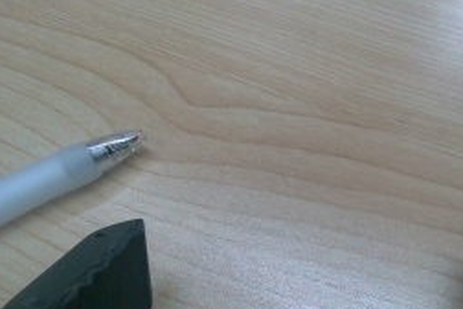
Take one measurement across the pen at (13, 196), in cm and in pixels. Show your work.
Physical size ≈ 1.1 cm
Edge pixels: (5, 178), (22, 214)
Size in pixels = √((22 - 5)² + (214 - 178)²) = 40 px
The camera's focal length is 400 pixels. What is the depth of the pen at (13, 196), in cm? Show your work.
Depth = focal length · physical size / size in pixels = 400 · 1.1 / 40 = 11.0 cm
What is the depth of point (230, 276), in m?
0.105
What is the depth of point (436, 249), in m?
0.108
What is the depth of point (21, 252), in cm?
10.8
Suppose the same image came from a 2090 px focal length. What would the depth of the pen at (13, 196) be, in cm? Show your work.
Depth = focal length · physical size / size in pixels = 2090 · 1.1 / 40 = 57.5 cm
